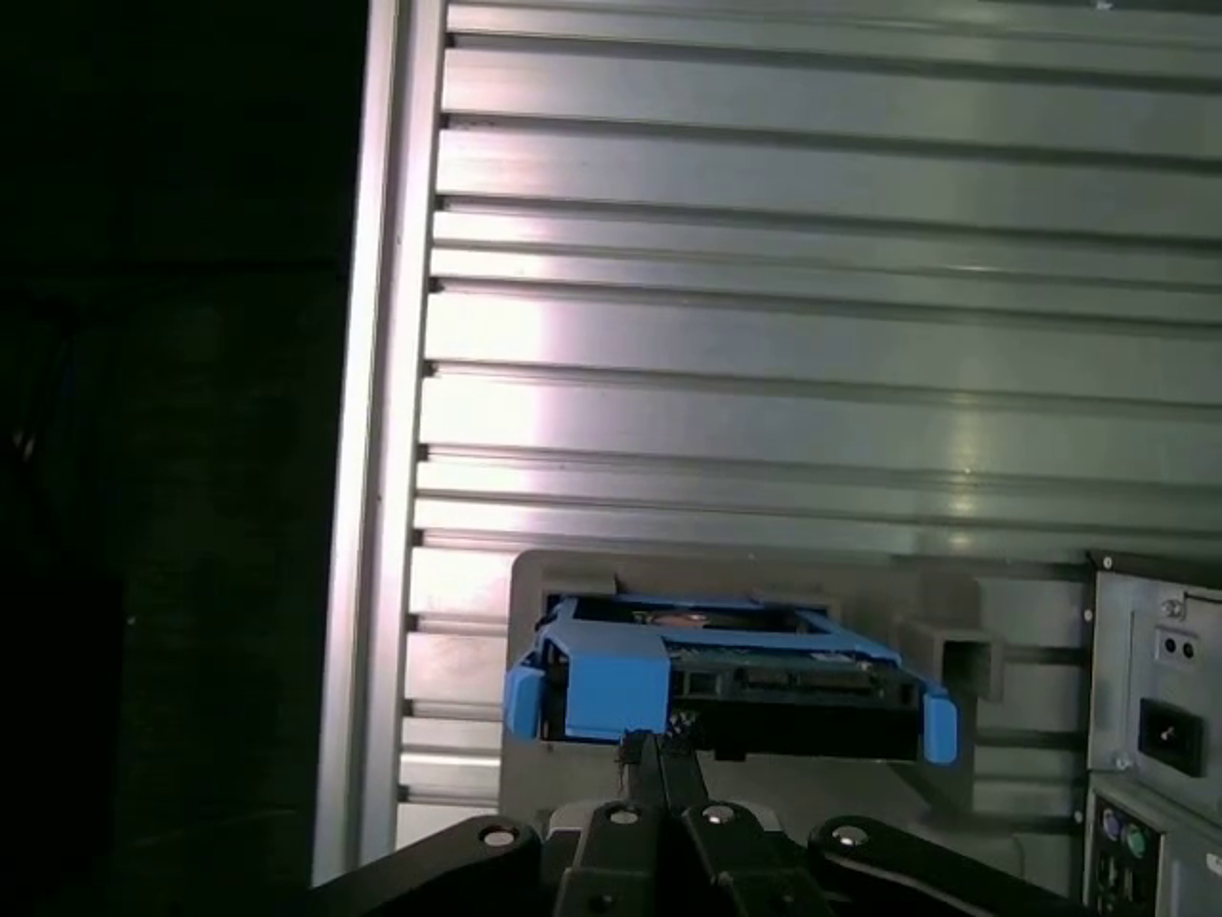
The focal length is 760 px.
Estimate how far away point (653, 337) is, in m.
0.359
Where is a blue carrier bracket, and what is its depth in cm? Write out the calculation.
Position in the image: (739, 677)
Opposite edges: (512, 667), (944, 689)
Apparent span = √((944 − 512)² + (689 − 667)²) = 433 px
Actual span ≈ 11.4 cm
Depth = focal length × actual span ÷ apparent span = 760 × 11.4 ÷ 433 = 20.0 cm
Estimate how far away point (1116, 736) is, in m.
0.340
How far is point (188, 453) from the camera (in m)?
1.198
